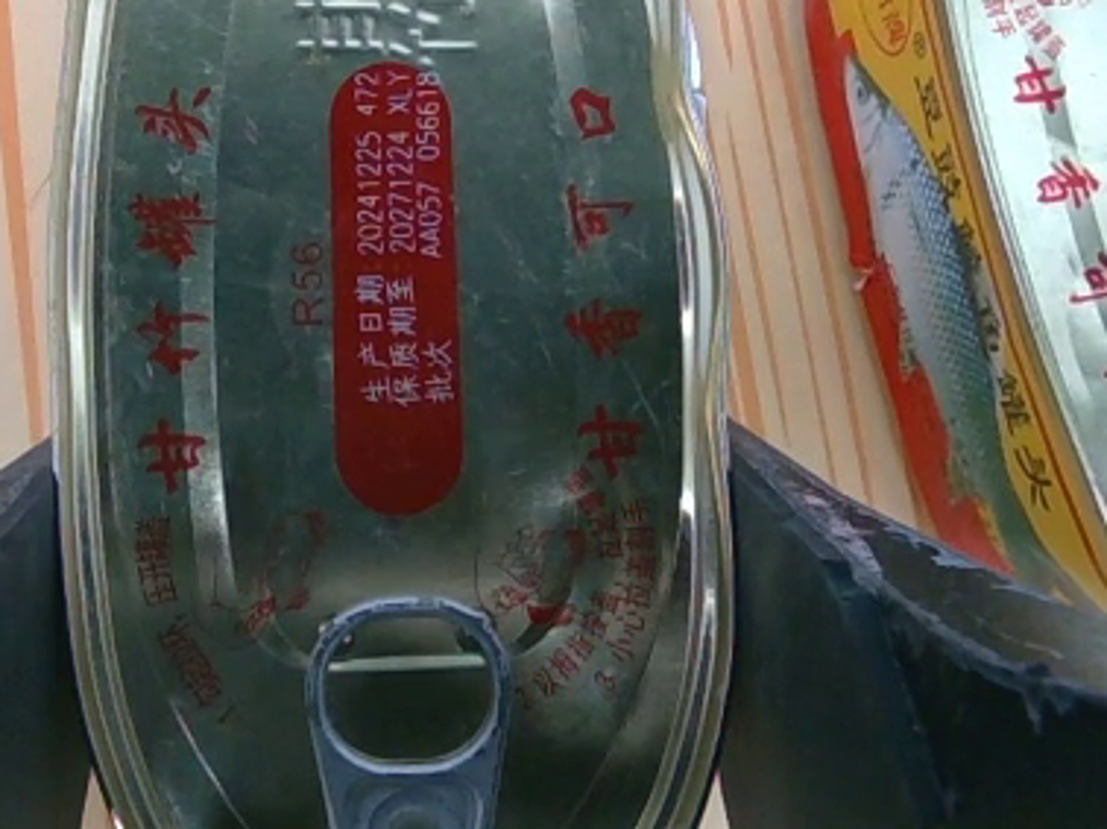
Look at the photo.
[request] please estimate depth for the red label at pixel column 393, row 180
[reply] ~11 centimeters
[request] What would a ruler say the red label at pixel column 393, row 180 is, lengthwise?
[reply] ~4 centimeters
